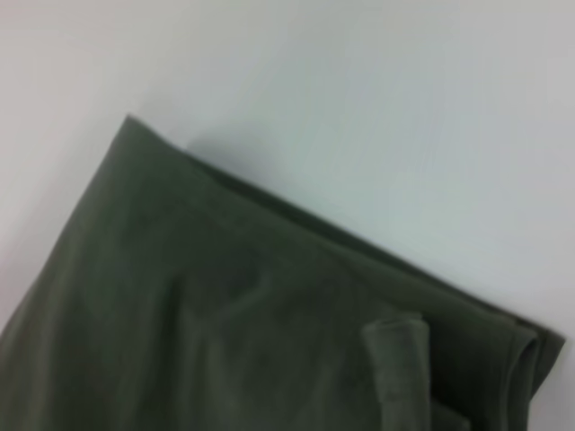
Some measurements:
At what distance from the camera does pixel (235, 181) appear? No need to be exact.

32 cm

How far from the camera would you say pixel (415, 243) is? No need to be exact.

28 cm

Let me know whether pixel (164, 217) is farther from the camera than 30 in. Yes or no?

No

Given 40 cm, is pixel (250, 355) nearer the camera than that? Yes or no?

Yes

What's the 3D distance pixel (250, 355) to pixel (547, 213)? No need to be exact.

16 cm

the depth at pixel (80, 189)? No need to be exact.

35 cm

